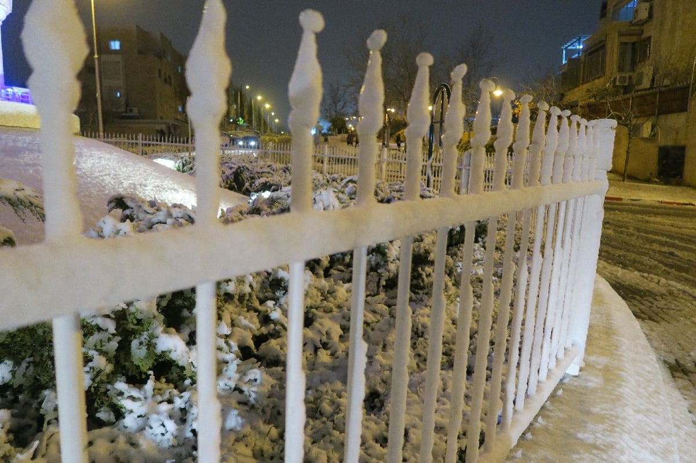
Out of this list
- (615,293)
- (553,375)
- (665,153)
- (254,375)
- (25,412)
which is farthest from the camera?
(665,153)

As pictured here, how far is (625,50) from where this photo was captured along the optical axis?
34.9 m

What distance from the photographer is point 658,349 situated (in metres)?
4.65

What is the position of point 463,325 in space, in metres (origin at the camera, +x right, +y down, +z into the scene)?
(0.47, 0.38, 2.03)

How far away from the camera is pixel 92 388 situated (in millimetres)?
2080

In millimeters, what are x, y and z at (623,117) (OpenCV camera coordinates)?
(16516, -6822, 29781)

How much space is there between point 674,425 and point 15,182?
416 centimetres

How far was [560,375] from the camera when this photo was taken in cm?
325

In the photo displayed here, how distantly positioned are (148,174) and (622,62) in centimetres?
3769

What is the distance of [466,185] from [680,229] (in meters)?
6.16

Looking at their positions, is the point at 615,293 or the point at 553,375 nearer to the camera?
the point at 553,375

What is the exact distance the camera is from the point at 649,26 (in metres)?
32.1

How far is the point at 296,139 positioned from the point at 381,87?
330mm

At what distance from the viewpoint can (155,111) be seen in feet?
199

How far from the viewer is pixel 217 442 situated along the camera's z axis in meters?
1.09

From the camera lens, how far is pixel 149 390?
2.18 meters

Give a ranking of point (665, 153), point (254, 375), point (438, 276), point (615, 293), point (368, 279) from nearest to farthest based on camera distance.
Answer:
1. point (438, 276)
2. point (254, 375)
3. point (368, 279)
4. point (615, 293)
5. point (665, 153)

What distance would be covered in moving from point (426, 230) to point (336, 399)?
49.8 inches

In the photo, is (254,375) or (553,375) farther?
(553,375)

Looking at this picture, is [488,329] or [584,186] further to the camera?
[584,186]

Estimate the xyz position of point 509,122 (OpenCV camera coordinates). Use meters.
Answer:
(0.72, -0.48, 2.21)

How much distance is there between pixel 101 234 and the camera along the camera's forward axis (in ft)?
9.09

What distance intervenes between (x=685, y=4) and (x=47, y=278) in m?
35.8
